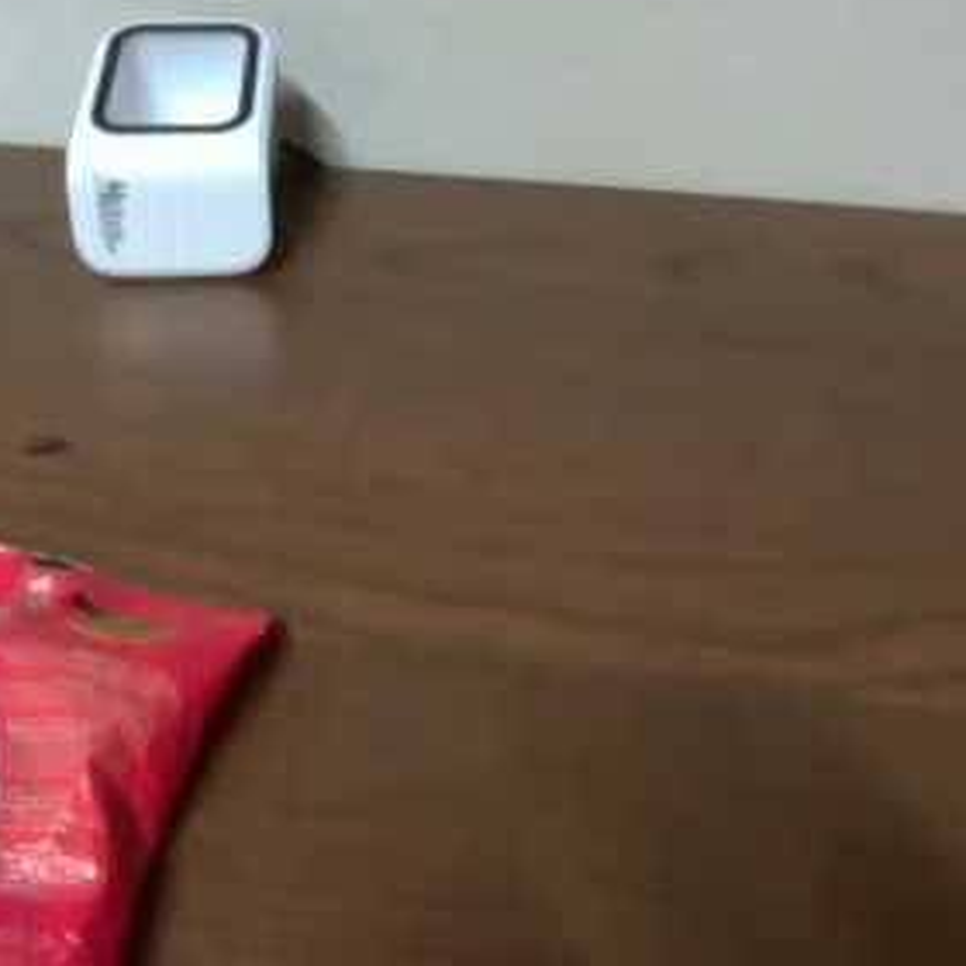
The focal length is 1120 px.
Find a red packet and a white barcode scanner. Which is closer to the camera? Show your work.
Red packet: pixel (101, 660), depth ≈ 27.1 cm
White barcode scanner: pixel (170, 150), depth ≈ 47.8 cm
Depths: 27.1 < 47.8
Closer: red packet
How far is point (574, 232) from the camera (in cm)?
55.5
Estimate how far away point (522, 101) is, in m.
0.59
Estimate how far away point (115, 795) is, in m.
0.24
